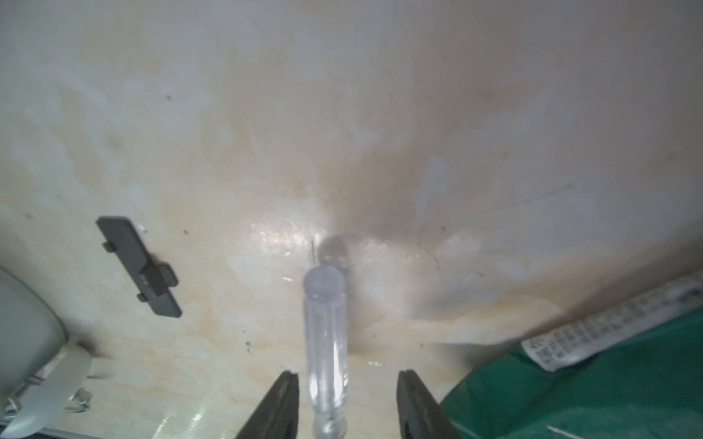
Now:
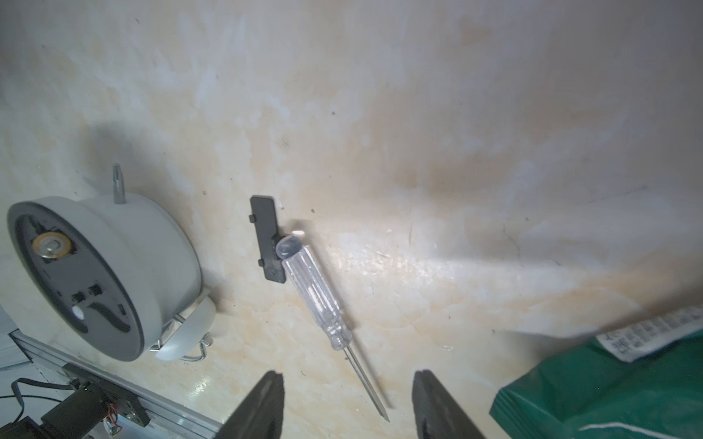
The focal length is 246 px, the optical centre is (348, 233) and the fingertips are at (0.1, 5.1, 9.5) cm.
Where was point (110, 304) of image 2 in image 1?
out of view
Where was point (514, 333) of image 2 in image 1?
[443, 345]
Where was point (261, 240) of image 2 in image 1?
[132, 272]
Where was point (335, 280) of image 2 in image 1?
[240, 308]
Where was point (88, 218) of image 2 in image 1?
out of view
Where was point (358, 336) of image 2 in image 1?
[282, 361]
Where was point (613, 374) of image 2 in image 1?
[537, 385]
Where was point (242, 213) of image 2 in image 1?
[94, 239]
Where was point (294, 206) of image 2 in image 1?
[159, 227]
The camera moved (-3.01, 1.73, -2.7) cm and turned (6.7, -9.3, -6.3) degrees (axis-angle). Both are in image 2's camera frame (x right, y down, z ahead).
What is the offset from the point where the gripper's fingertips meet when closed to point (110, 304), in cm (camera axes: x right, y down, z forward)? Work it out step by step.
Same point in image 1: out of view, so can't triangulate
Depth ≈ 15.5 cm
Right of the camera ≈ -15.0 cm
Down from the camera ≈ 4.1 cm
From the fingertips = (right, down, depth) - fingertips = (-15.0, 4.1, 15.5) - (0.1, 5.1, 9.5) = (-15.1, -1.0, 6.0) cm
Between the fingers? no
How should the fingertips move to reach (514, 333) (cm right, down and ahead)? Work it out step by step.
Same point in image 1: (443, 345)
Lens distortion: small
With the camera's turn undone = (443, 345) rotated by (-6.7, 9.3, 6.3) degrees = (484, 407)
Disparity in y = 407 - 333 = 74 px
Pixels from centre = 407 - 233 = 174 px
Depth = (focal length · move down - pixels from centre · move ahead) / disparity = (246 · 1.73 - 174 · (-2.7)) / 74 = (425.58 - (-469.8)) / 74 = 895.38 / 74 = 12.1 cm
Right of the camera ≈ 8.2 cm
Down from the camera ≈ 4.6 cm
From the fingertips = (right, down, depth) - fingertips = (8.2, 4.6, 12.1) - (0.1, 5.1, 9.5) = (8.1, -0.5, 2.6) cm
Between the fingers? no
